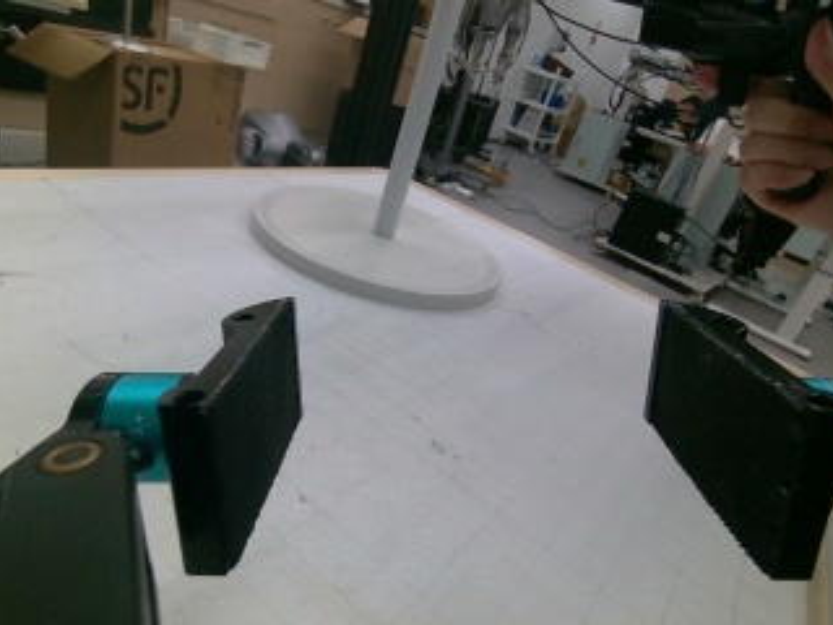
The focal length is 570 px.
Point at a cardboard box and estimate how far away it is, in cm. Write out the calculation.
Location: (144, 105)
Edge pixels: (48, 95), (240, 95)
Size in the image = 240 − 48 = 192 px
Physical size ≈ 56.0 cm
Distance = focal length × physical size ÷ size in the image = 570 × 56.0 ÷ 192 = 166.2 cm
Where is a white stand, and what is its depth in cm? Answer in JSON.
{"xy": [423, 269], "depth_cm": 42.6}
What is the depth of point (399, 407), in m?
0.282
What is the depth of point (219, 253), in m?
0.373
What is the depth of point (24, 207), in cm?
34.9
